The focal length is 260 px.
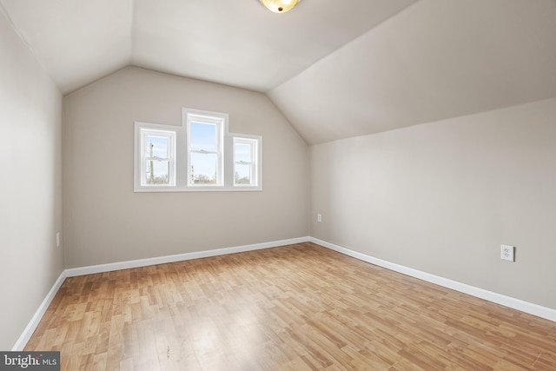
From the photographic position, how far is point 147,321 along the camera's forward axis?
210cm

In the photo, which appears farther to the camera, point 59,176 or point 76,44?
point 59,176

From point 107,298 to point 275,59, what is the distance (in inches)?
125

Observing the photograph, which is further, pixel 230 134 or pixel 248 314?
pixel 230 134

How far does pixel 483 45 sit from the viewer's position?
2.06 meters

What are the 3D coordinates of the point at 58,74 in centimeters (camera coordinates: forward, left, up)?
(249, 213, 108)

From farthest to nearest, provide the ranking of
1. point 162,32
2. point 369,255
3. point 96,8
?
point 369,255, point 162,32, point 96,8

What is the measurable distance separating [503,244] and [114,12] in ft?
13.1

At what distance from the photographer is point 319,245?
4645 millimetres

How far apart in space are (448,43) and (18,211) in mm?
3510

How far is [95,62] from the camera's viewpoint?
2.72m

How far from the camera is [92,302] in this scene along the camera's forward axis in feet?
7.96

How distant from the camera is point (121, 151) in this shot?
10.9 ft

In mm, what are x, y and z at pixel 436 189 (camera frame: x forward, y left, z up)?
(2938, -1814, -50)

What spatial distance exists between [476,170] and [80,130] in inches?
176

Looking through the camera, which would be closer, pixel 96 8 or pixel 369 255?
pixel 96 8

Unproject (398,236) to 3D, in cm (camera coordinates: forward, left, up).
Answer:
(334, -156, -67)

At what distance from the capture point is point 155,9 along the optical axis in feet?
7.39

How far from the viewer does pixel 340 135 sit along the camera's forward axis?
4.14 meters

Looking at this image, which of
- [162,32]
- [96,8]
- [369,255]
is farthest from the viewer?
[369,255]

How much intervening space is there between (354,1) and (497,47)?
1.18m

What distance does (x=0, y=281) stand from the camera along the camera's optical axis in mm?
1461

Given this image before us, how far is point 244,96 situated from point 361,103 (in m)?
1.92
